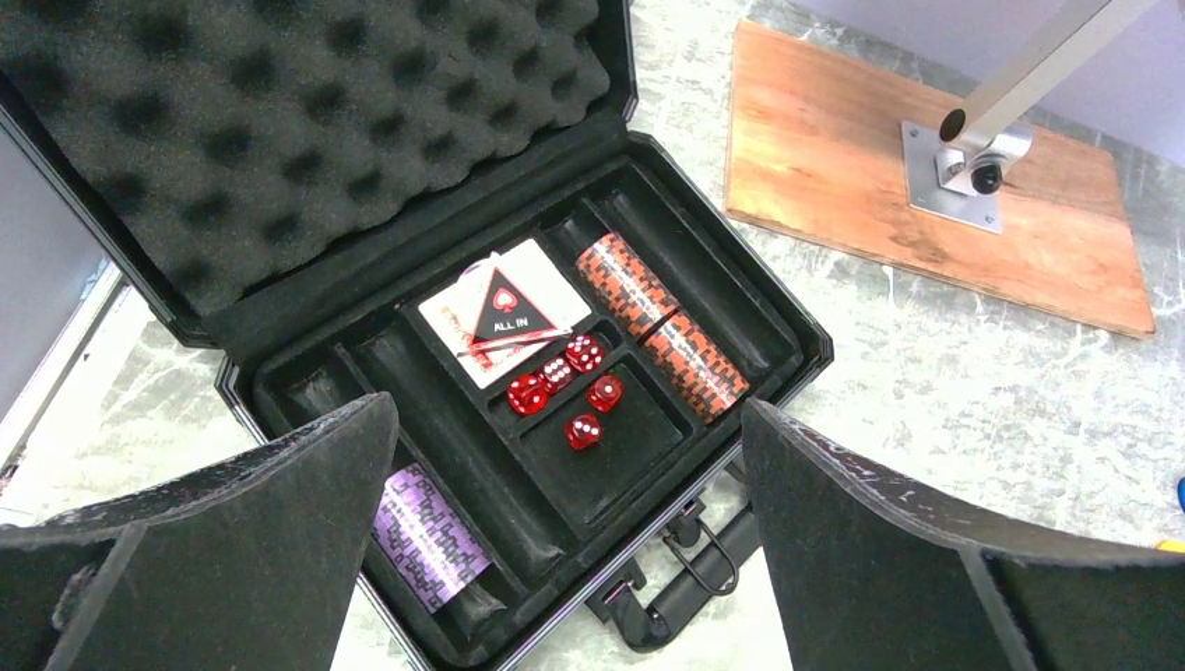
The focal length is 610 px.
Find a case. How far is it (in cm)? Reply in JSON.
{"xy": [302, 153], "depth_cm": 31.0}
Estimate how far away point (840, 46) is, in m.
0.61
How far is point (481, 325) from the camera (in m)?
0.36
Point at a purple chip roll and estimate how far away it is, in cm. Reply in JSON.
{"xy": [425, 538], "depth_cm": 30.6}
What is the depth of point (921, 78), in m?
0.63
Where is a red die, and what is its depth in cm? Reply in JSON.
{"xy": [528, 390], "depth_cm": 36.8}
